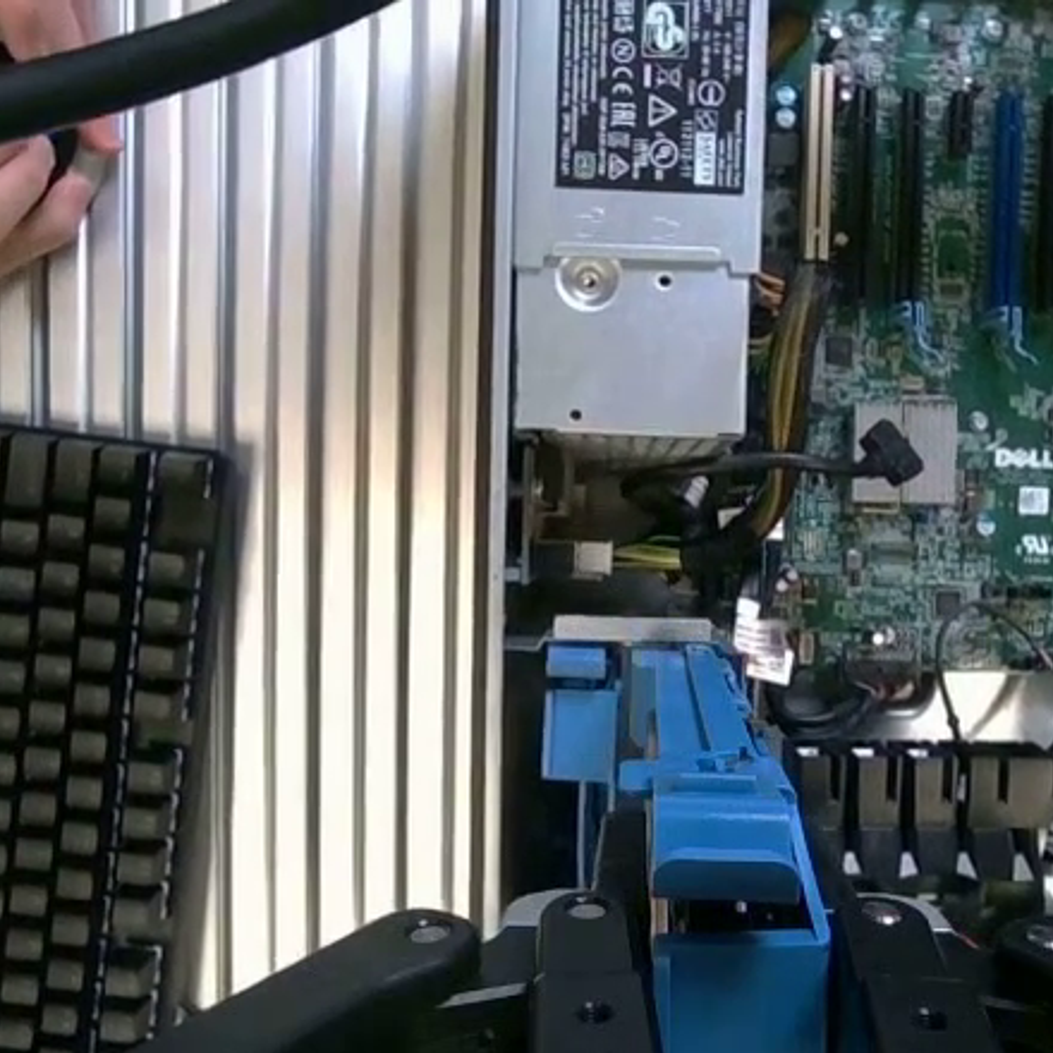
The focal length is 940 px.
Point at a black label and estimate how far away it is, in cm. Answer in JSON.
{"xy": [654, 70], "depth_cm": 24.7}
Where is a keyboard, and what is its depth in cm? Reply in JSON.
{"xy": [58, 561], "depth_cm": 38.3}
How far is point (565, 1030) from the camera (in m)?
0.08
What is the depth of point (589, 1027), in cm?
8.5
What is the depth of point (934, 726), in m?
0.42
